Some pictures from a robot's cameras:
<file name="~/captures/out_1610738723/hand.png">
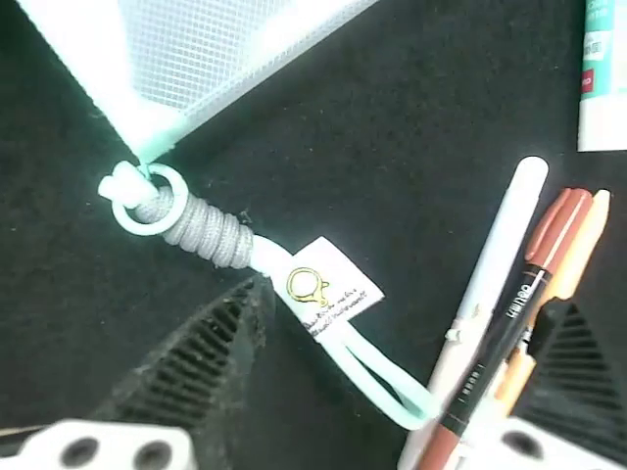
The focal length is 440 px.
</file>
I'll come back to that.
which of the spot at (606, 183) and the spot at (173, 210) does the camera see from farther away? The spot at (606, 183).
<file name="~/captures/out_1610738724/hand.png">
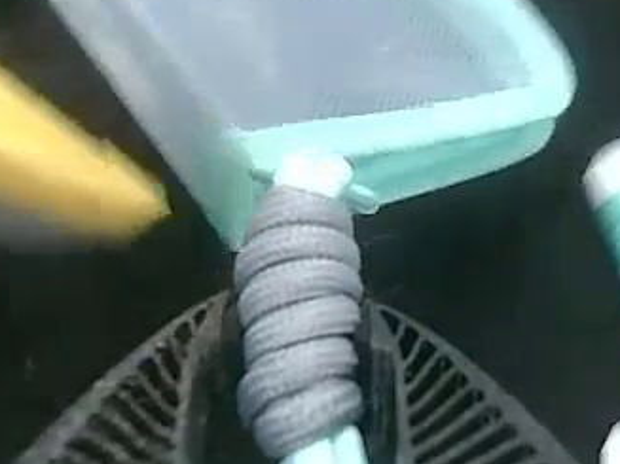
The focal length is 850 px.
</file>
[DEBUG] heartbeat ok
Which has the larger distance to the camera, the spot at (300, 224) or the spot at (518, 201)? The spot at (518, 201).
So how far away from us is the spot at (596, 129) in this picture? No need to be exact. 26 cm.
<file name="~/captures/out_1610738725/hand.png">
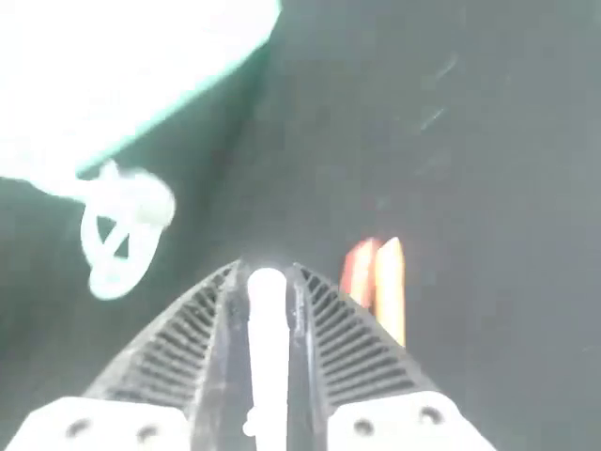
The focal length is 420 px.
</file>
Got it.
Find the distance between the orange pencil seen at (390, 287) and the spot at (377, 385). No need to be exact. 18 cm.
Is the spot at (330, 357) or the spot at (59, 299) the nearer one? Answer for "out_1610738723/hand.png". The spot at (59, 299).
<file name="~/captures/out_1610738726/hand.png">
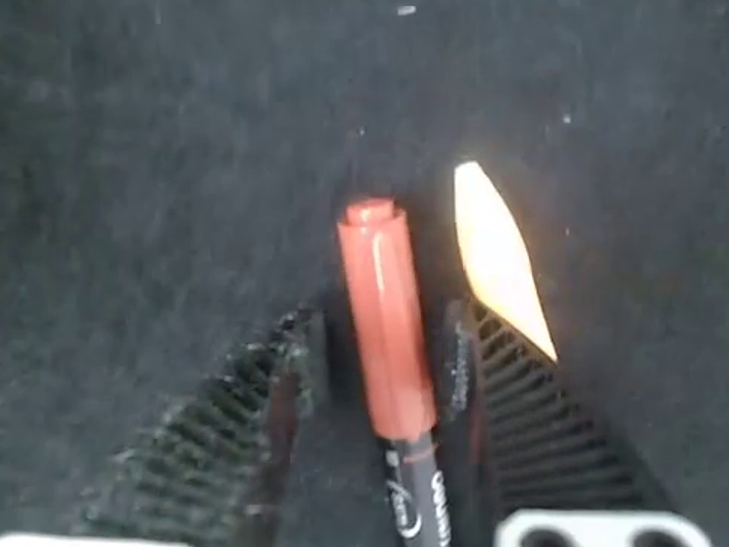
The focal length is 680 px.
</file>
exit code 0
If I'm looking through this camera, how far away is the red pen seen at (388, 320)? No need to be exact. 11 cm.
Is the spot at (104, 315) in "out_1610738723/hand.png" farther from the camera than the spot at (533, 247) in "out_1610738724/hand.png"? No.
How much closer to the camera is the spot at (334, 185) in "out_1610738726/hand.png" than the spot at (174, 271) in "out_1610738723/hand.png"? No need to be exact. 3 cm.
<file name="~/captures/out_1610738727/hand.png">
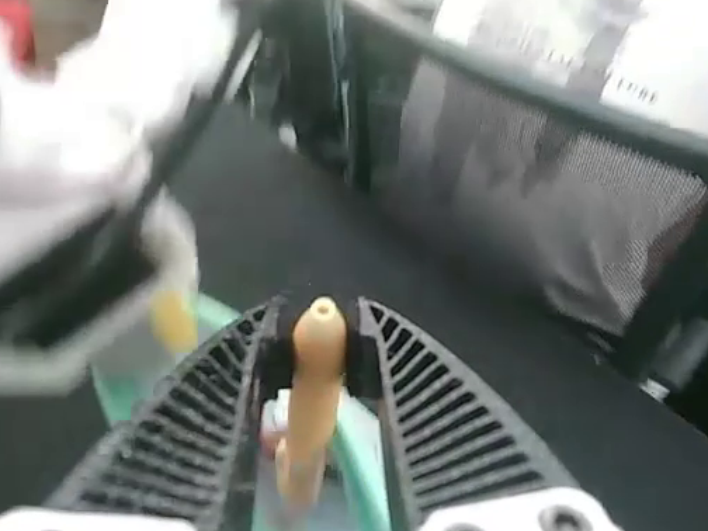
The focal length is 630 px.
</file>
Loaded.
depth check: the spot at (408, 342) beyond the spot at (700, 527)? No.
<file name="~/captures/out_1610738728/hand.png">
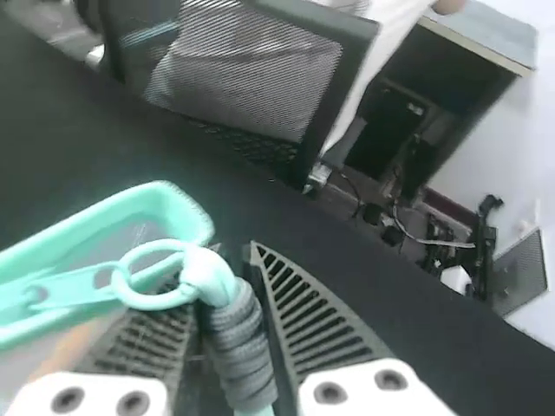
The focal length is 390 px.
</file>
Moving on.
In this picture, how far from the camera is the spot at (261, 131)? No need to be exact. 55 cm.
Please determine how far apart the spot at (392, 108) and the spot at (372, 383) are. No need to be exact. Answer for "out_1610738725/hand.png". 23 cm.
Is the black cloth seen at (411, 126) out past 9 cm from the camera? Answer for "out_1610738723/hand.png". Yes.
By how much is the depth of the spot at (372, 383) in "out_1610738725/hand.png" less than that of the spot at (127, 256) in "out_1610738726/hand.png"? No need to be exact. 3 cm.
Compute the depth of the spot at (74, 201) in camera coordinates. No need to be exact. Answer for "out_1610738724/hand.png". 12 cm.
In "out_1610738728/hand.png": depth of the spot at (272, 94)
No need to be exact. 50 cm.
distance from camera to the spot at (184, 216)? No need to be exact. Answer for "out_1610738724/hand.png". 22 cm.
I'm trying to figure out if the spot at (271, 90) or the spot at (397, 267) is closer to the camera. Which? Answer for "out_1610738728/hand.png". The spot at (397, 267).
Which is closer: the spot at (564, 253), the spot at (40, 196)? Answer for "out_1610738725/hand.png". The spot at (40, 196).
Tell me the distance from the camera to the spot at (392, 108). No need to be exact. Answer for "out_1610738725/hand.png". 28 cm.
